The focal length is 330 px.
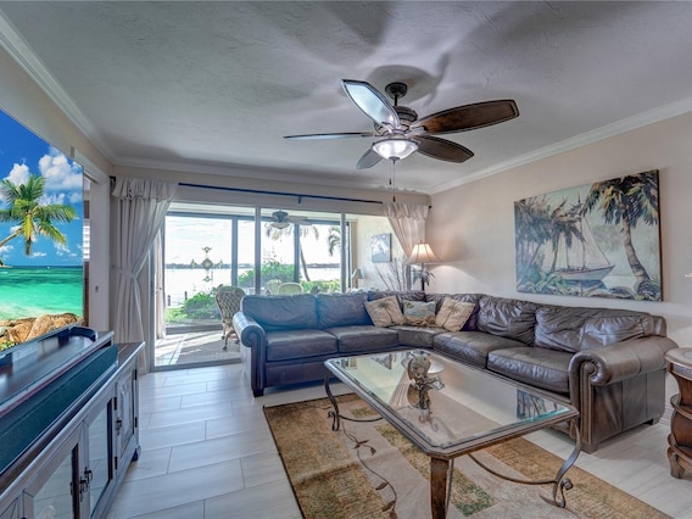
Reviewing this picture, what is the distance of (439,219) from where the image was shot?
17.6 ft

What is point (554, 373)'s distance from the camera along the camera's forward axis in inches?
97.0

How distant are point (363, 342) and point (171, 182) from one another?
3018mm

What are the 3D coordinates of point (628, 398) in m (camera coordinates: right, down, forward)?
(2.00, 0.99, 2.35)

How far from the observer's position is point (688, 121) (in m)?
2.58

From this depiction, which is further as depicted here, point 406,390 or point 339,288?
point 339,288

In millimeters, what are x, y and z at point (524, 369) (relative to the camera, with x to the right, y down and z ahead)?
(1448, 894, 2690)

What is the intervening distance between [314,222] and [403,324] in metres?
2.08

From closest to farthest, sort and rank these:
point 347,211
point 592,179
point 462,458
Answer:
point 462,458 < point 592,179 < point 347,211

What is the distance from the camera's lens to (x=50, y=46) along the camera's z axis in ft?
6.28

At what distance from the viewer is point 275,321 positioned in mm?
3990

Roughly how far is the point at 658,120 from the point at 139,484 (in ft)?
15.0

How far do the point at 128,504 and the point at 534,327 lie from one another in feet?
11.7

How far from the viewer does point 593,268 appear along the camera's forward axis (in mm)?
3165

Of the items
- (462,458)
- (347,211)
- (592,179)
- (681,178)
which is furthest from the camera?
(347,211)

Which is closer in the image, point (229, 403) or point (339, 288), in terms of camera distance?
point (229, 403)

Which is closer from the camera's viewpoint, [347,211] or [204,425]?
[204,425]

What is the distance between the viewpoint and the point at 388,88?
2.30 m

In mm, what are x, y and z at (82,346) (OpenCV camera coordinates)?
(-1347, 445, 1702)

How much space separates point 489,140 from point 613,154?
1.09 meters

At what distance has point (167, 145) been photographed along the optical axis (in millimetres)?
3499

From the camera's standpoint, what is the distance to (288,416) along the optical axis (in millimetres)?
2813

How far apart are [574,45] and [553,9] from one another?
1.30 ft
